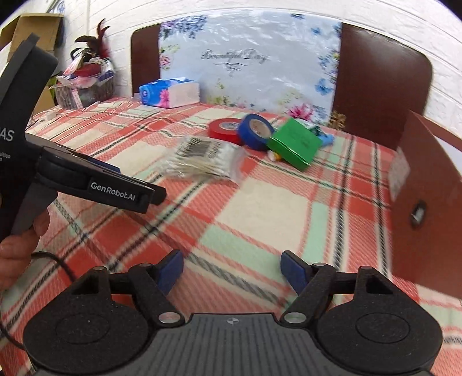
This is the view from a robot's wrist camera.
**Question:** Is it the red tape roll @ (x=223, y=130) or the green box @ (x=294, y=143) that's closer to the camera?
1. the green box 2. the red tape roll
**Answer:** 1. the green box

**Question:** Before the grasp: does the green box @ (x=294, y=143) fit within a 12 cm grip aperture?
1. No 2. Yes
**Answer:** 2. Yes

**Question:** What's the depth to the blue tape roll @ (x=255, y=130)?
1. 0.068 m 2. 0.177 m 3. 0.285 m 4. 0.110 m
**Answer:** 3. 0.285 m

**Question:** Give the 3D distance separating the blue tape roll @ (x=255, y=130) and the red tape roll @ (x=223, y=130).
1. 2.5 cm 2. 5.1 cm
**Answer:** 2. 5.1 cm

